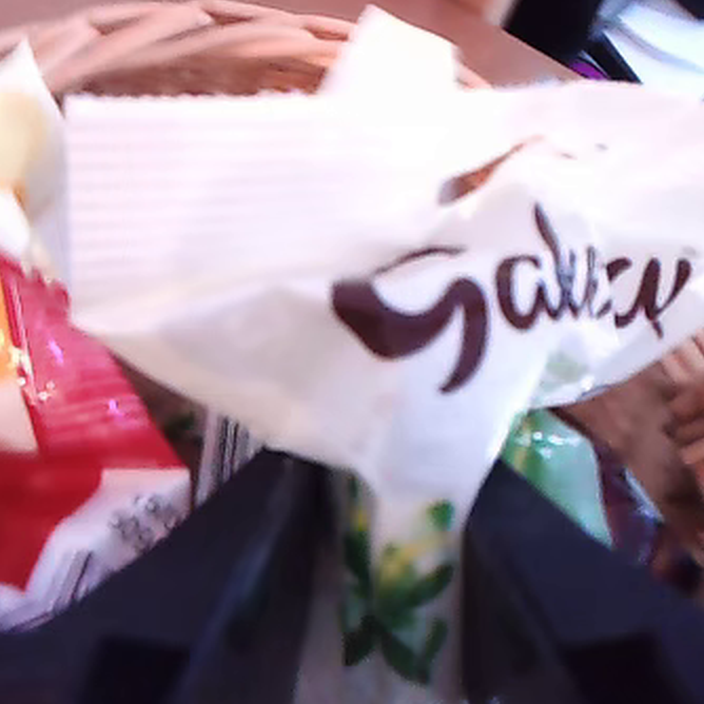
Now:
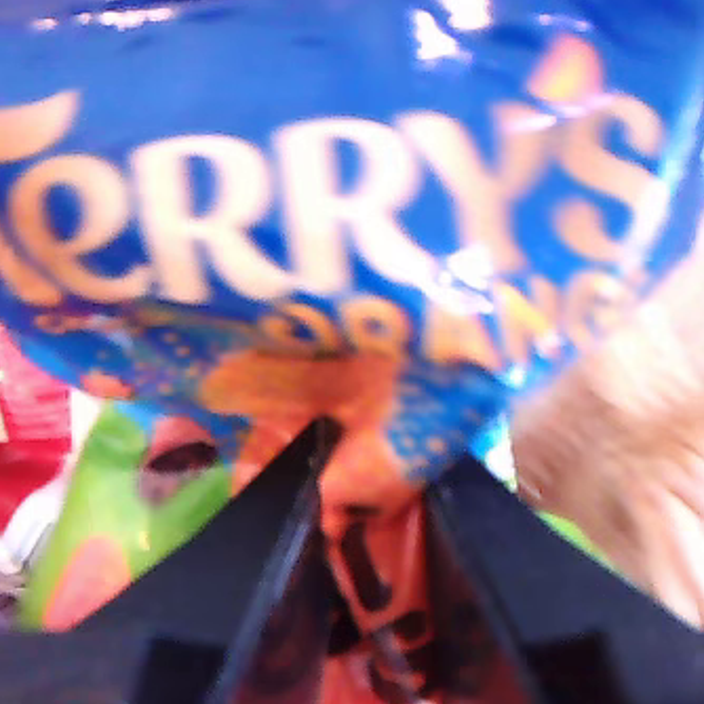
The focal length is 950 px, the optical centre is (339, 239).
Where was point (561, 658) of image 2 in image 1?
on the gripper
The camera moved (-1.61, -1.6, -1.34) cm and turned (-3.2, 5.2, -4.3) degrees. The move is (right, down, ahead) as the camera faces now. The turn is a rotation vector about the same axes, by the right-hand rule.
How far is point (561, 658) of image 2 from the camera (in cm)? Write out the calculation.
Match in image 1: it moves with the camera, so can't triangulate
Estimated depth ≈ 6.8 cm
